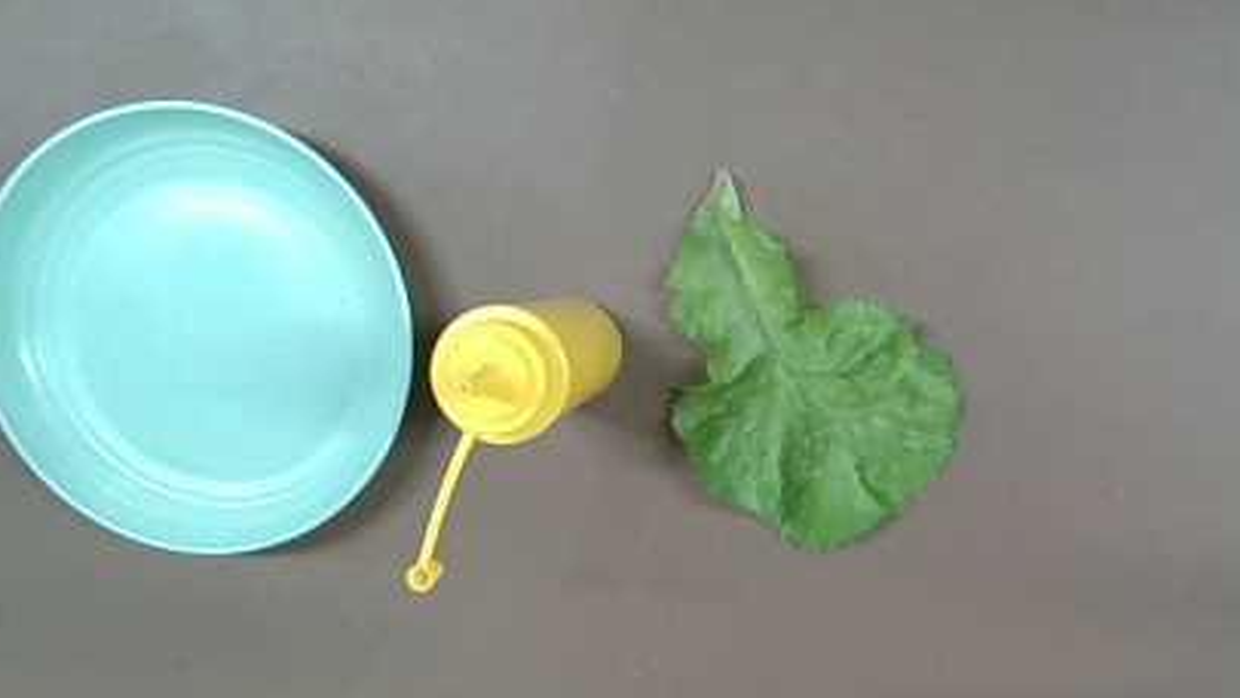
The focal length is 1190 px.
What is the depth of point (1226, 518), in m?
0.548
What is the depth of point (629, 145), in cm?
52.3
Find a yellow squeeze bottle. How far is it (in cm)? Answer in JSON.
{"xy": [512, 365], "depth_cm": 39.3}
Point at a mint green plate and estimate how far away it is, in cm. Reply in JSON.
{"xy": [191, 329], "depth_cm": 53.8}
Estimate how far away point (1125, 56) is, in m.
0.510
